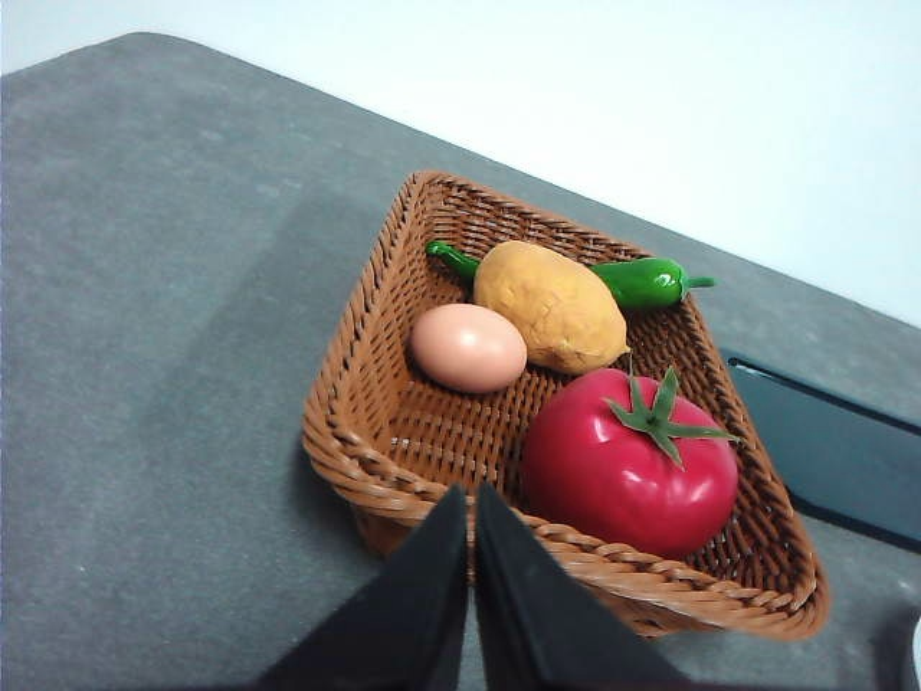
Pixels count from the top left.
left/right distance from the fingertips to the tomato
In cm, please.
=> 5.6 cm right
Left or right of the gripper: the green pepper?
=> right
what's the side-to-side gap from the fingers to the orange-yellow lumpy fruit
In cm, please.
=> 4.3 cm right
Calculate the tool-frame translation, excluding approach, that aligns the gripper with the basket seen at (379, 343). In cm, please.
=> 3.9 cm left, 2.3 cm down
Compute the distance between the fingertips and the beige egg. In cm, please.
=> approx. 19.0 cm
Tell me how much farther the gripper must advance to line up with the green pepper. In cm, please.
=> approx. 28.6 cm
